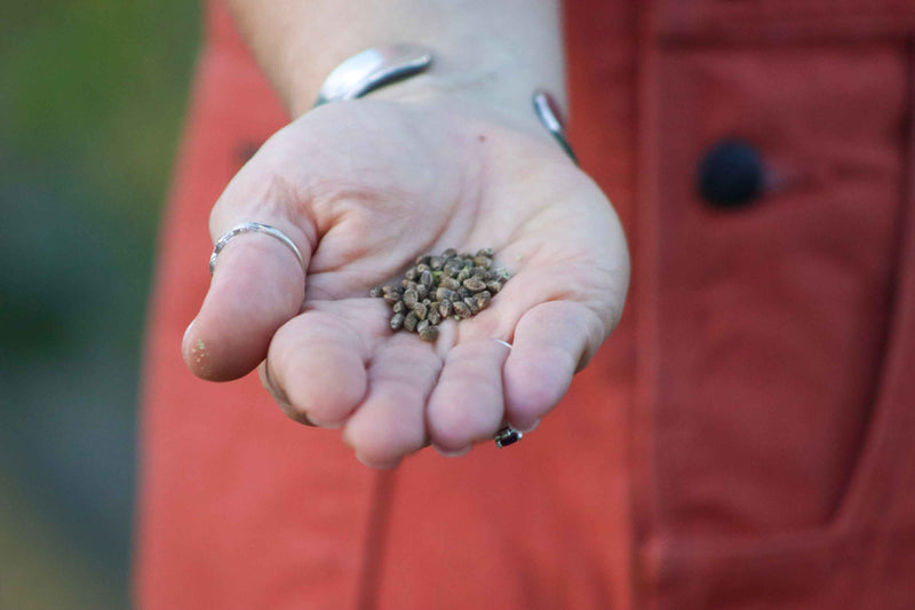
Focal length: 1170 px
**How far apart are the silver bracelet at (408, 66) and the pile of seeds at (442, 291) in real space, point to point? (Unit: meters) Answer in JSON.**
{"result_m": 0.066}

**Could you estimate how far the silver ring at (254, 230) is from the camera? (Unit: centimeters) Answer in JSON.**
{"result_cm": 26.5}

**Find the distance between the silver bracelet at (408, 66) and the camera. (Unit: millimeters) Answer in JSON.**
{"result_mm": 316}

